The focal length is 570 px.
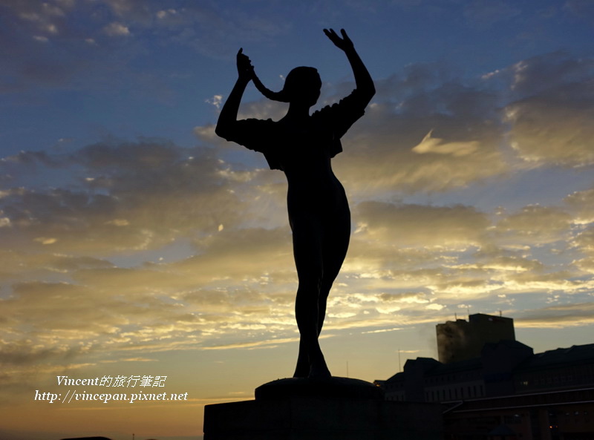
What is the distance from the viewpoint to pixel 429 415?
557cm

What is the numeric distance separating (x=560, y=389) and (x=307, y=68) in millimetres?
82596

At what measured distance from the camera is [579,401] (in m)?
36.2

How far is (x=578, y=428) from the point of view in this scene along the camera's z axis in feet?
152

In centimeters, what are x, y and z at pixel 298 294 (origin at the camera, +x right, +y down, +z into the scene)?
(1, 76, 579)

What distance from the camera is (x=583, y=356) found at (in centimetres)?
7856

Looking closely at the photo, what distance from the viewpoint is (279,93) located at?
6664mm

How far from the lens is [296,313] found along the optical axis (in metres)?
5.79

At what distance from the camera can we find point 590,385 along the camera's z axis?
73.8 m

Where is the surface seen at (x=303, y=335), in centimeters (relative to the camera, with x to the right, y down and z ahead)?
(6, 117, 573)

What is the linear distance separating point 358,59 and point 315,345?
331cm

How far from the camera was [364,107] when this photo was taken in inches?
262

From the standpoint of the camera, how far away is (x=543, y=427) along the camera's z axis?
39.8 m

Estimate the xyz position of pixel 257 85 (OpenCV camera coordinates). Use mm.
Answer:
(-470, -1589, 6719)
